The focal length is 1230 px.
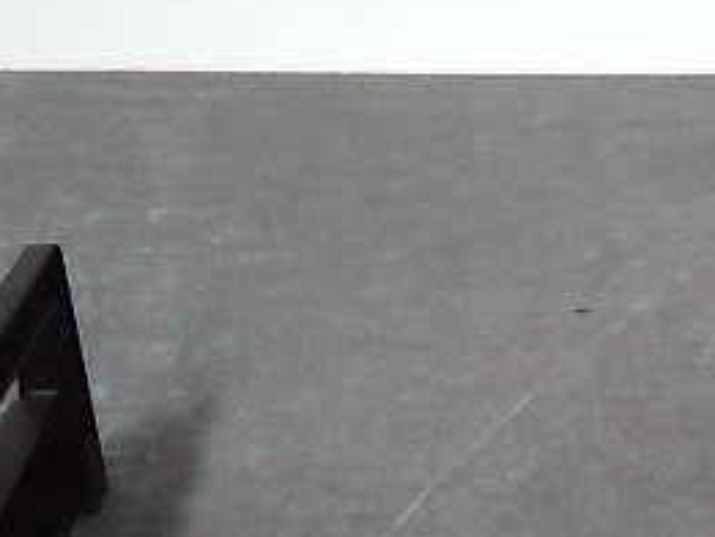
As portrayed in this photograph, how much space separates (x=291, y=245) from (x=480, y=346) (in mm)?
114

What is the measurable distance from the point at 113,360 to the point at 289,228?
0.118m

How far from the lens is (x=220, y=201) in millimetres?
564

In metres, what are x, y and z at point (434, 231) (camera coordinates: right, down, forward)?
(0.032, -0.016, 0.527)

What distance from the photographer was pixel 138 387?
0.423 m

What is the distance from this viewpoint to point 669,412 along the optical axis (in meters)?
0.392

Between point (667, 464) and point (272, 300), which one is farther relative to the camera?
point (272, 300)

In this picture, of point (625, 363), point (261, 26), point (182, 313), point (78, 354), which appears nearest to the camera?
point (78, 354)

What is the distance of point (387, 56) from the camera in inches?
28.53

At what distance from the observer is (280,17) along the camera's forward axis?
72.0 cm

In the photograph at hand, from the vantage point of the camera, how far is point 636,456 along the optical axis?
37.1 cm

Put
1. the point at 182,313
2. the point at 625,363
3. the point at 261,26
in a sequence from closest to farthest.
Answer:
the point at 625,363 < the point at 182,313 < the point at 261,26

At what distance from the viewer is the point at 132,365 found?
43.6cm

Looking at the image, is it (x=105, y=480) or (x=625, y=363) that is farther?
(x=625, y=363)

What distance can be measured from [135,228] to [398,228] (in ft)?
0.351

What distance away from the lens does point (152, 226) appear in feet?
1.777

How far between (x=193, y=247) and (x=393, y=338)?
112 millimetres

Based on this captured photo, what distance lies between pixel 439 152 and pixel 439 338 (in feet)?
0.614

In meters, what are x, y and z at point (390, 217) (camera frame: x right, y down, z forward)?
(0.014, -0.022, 0.543)

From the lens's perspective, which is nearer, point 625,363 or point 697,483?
point 697,483

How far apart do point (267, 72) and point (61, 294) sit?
1.344 ft

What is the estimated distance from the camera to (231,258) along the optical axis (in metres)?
0.511

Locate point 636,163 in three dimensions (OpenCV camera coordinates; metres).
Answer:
(0.135, -0.052, 0.594)
